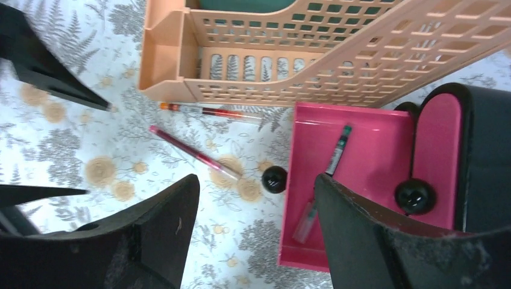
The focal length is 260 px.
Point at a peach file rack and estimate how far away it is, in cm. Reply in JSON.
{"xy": [376, 47], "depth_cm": 19.0}
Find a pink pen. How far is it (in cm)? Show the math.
Position in the image: (173, 141)
Endpoints: (149, 127), (239, 178)
Apparent size = √((239 − 149)² + (178 − 127)²) = 103 px
Physical size ≈ 14.1 cm
Depth = focal length × physical size / apparent size = 260 × 14.1 / 103 = 35.6 cm
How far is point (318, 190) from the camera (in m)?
0.141
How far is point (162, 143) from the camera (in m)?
0.360
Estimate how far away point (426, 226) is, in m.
0.073
